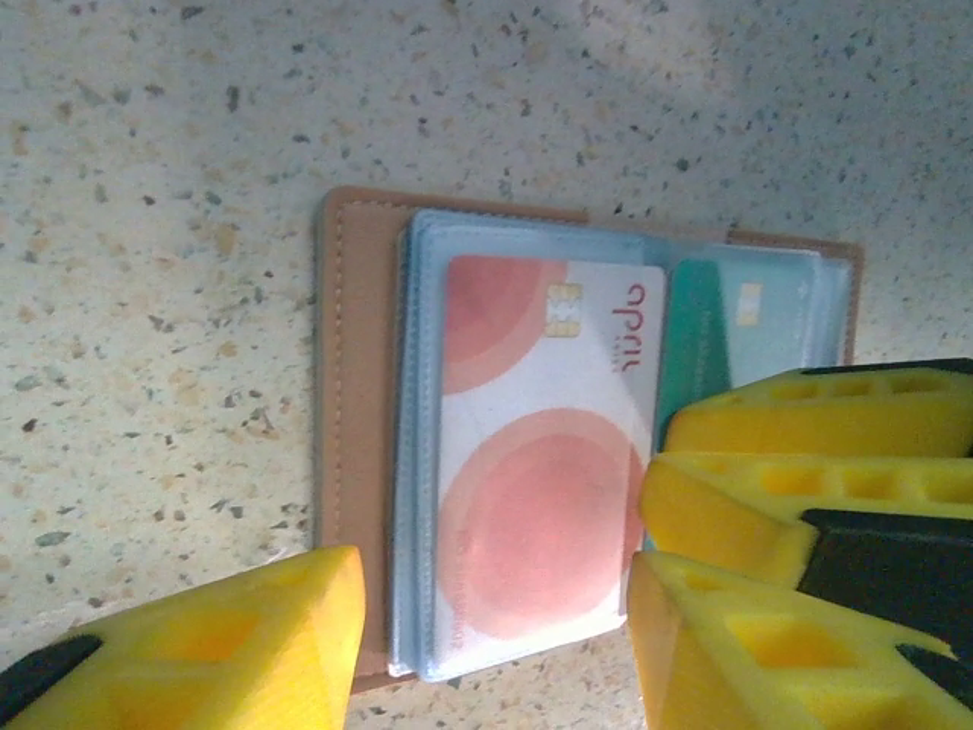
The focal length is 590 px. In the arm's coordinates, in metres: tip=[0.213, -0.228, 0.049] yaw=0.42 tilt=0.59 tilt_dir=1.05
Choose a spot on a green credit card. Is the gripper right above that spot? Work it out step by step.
Green credit card: at (730, 327)
Spot straight below the gripper: (426, 516)
Error right in the image ≈ 0.082 m
Error up in the image ≈ 0.036 m
Image right, in the arm's axes = (cos(yaw), sin(yaw)) = (cos(0.42), sin(0.42)) = (0.913, 0.408)
Image up, in the arm's axes = (-sin(yaw), cos(yaw)) = (-0.408, 0.913)
Move = error right * image right + error up * image up = 0.082 * (0.913, 0.408) + 0.036 * (-0.408, 0.913) = (0.060, 0.066) m
Target = tip + move = (0.213, -0.228) + (0.060, 0.066) = (0.273, -0.162) m
Distance to move = sqrt(0.060^2 + 0.066^2) = 0.089 m
Lined up (within 0.02 m)? 0.089 >= 0.02, so no
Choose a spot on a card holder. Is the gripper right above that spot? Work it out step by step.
Card holder: at (358, 380)
Spot straight below the gripper: (426, 516)
Error right in the image ≈ -0.010 m
Error up in the image ≈ 0.027 m
Image right, in the arm's axes = (cos(yaw), sin(yaw)) = (cos(0.42), sin(0.42)) = (0.913, 0.408)
Image up, in the arm's axes = (-sin(yaw), cos(yaw)) = (-0.408, 0.913)
Move = error right * image right + error up * image up = -0.010 * (0.913, 0.408) + 0.027 * (-0.408, 0.913) = (-0.020, 0.021) m
Target = tip + move = (0.213, -0.228) + (-0.020, 0.021) = (0.193, -0.207) m
Distance to move = sqrt((-0.020)^2 + 0.021^2) = 0.029 m
Lined up (within 0.02 m)? 0.029 >= 0.02, so no
